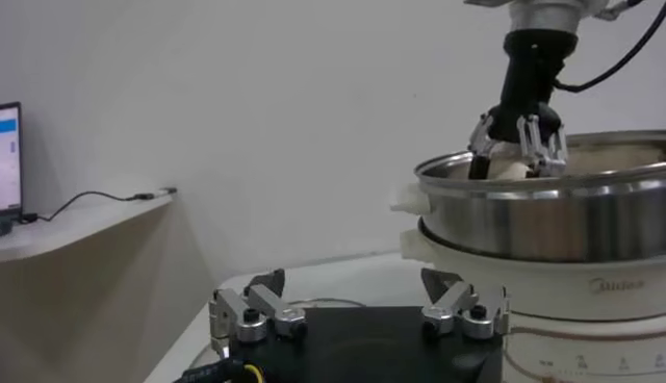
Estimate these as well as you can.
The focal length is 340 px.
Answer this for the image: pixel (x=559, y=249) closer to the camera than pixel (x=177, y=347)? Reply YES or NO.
YES

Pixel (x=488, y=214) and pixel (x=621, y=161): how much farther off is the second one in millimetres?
132

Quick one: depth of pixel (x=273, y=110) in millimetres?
711

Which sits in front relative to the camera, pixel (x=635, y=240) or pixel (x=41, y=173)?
pixel (x=635, y=240)

